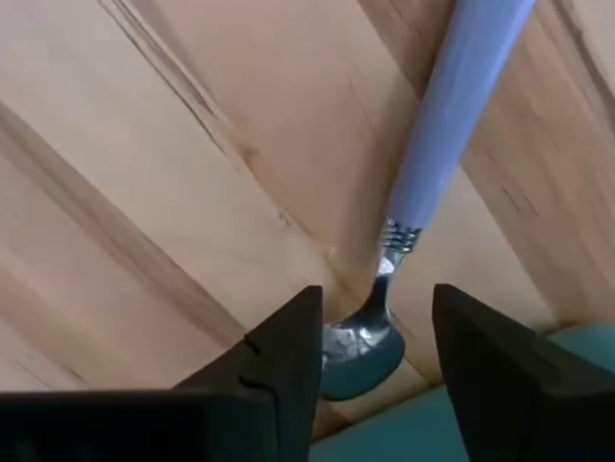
For alignment with the blue-purple handle at (486,25), the direction of travel is right.
In the pointing direction, the distance still to close between the jaws and the blue-purple handle at (486,25) is 1.1 centimetres.
The lateral shift required before the jaws line up with the spoon at (364,345) is 0.3 centimetres left.
The forward distance from the fingertips along the gripper's pointing direction to the spoon at (364,345) is 2.5 centimetres.
In the eye-in-hand camera, the up/down gap between the gripper's aim and the blue-purple handle at (486,25) is 6.7 centimetres up.
